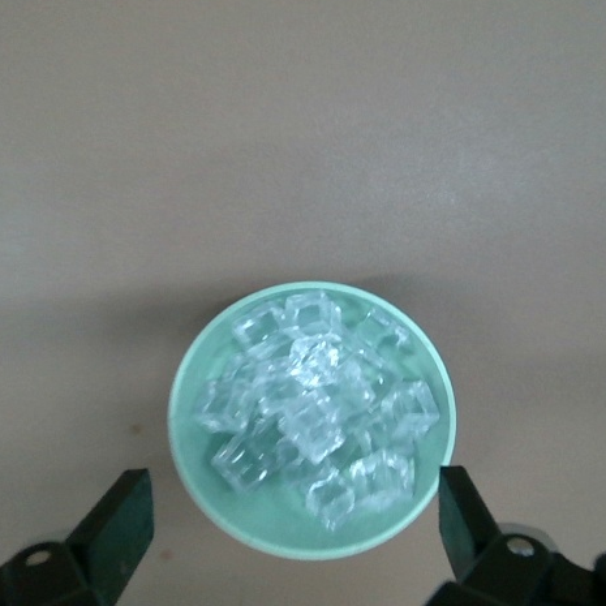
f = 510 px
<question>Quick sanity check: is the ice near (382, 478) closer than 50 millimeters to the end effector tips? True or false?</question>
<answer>false</answer>
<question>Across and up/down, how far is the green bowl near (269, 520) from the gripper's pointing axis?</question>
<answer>In the gripper's own frame, pointing the fingers straight at the green bowl near (269, 520) calls for a shift of 19 millimeters left and 65 millimeters down.</answer>
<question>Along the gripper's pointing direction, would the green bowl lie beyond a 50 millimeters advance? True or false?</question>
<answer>true</answer>
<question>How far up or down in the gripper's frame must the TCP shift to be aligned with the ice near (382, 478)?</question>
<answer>The TCP, moving up or down in the gripper's own frame to center on the ice near (382, 478), needs to go 43 millimeters down.</answer>
